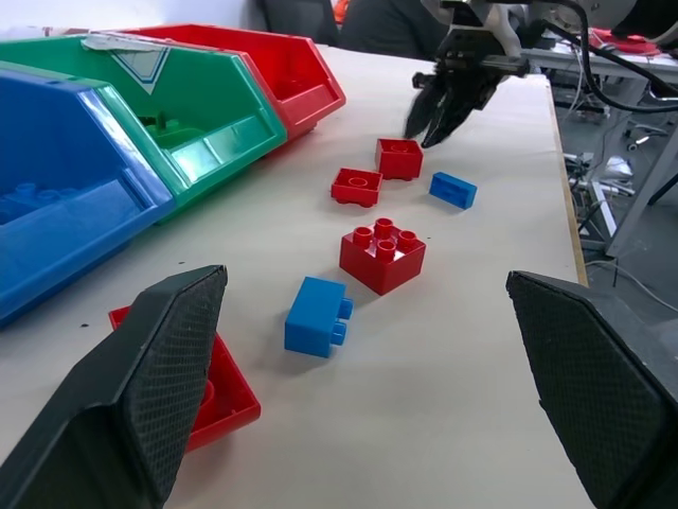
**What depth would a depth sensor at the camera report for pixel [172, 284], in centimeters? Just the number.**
8.2

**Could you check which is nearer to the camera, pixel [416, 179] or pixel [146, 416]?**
pixel [146, 416]

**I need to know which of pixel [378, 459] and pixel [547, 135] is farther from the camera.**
pixel [547, 135]

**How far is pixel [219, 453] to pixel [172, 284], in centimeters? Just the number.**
7.7

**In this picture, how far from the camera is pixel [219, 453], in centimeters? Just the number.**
13.2

